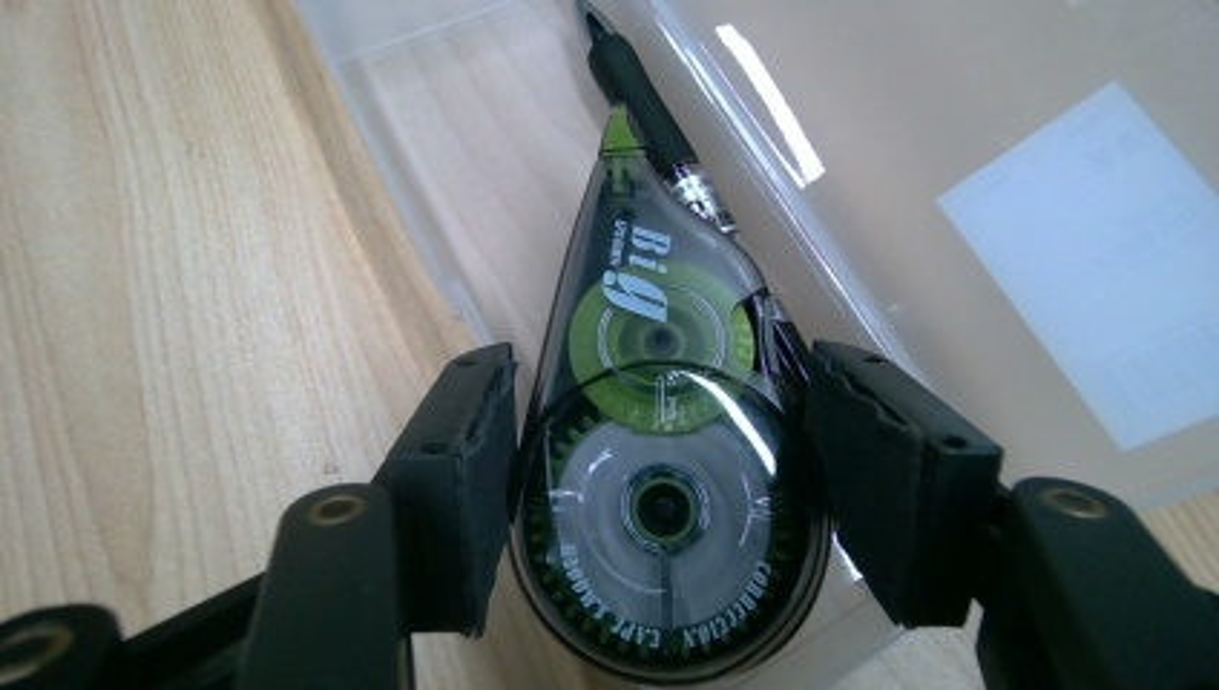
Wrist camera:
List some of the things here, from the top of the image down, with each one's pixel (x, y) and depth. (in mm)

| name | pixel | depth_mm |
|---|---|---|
| black pen | [616, 67] | 149 |
| clear plastic case | [1013, 205] | 114 |

